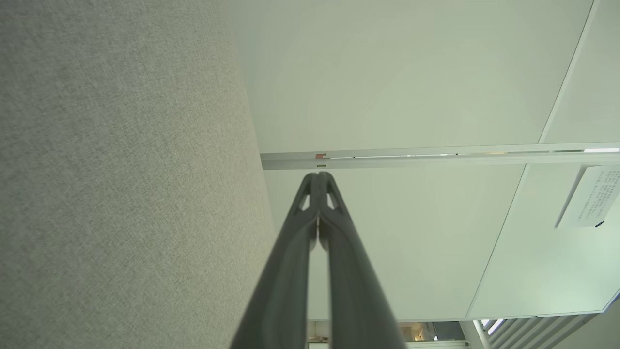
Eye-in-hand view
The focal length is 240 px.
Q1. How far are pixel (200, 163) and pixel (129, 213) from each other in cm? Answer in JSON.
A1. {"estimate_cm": 9.8}

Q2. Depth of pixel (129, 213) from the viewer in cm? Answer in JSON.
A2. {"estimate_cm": 17.3}

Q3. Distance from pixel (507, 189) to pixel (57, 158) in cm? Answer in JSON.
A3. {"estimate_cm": 114.7}

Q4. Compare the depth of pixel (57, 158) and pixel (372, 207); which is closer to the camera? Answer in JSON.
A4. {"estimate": "pixel (57, 158)"}

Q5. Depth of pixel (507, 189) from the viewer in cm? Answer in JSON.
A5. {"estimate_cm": 85.4}

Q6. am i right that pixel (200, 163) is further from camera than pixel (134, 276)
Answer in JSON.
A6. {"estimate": true}

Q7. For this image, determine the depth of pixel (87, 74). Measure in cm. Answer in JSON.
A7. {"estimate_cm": 14.2}

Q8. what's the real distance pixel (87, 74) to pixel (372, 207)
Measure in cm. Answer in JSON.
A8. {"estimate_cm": 91.5}

